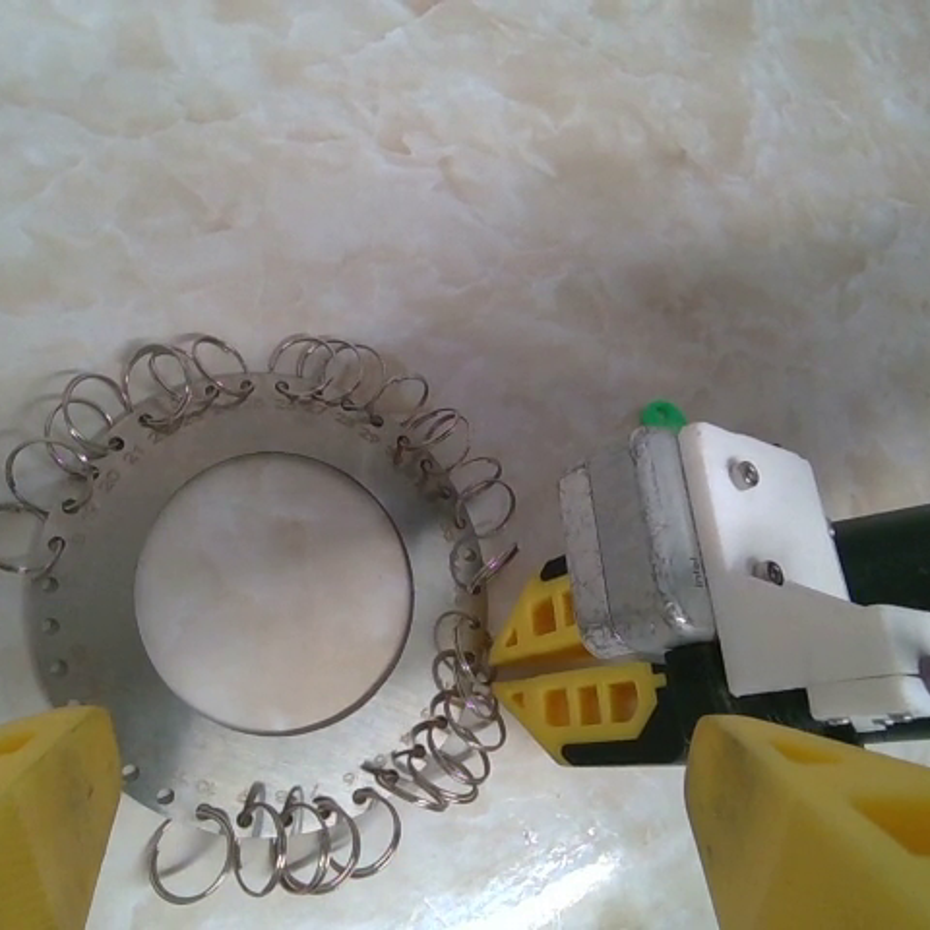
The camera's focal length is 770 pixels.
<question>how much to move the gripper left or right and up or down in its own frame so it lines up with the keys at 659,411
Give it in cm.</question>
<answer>right 10.4 cm, down 4.2 cm</answer>
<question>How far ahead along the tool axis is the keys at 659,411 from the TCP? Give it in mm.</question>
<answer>about 221 mm</answer>
